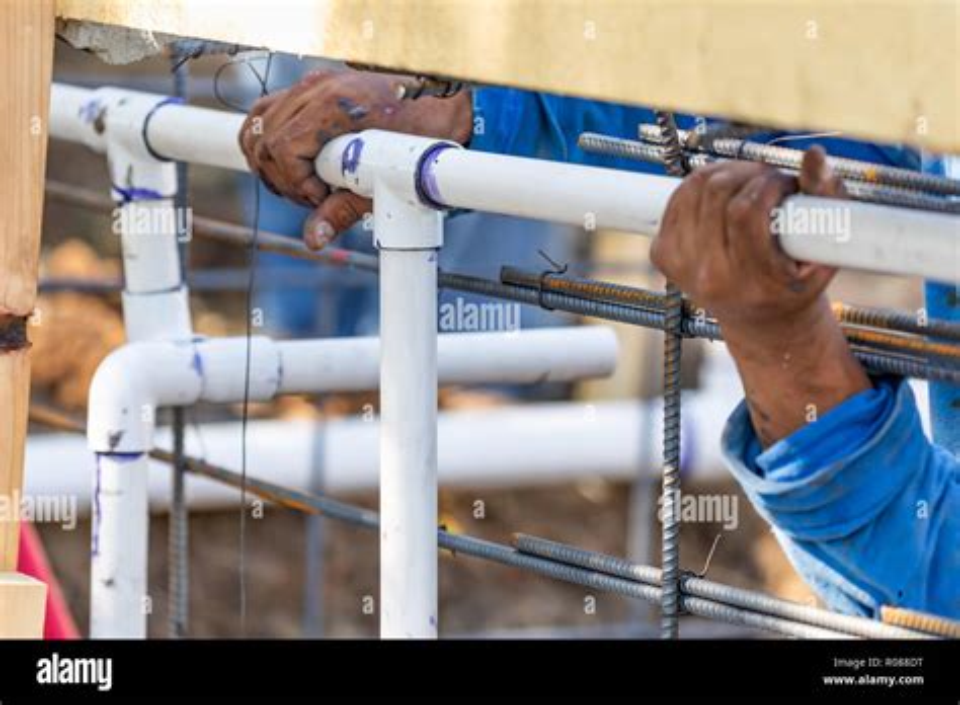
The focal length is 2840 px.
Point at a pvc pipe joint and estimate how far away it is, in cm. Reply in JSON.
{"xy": [389, 183], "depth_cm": 169.6}
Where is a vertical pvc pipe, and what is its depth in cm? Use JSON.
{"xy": [408, 420], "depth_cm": 168.2}
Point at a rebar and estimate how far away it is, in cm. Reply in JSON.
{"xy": [468, 545], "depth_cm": 189.7}
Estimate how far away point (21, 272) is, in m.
1.68
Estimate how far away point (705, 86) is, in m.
1.35
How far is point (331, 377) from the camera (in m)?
2.19
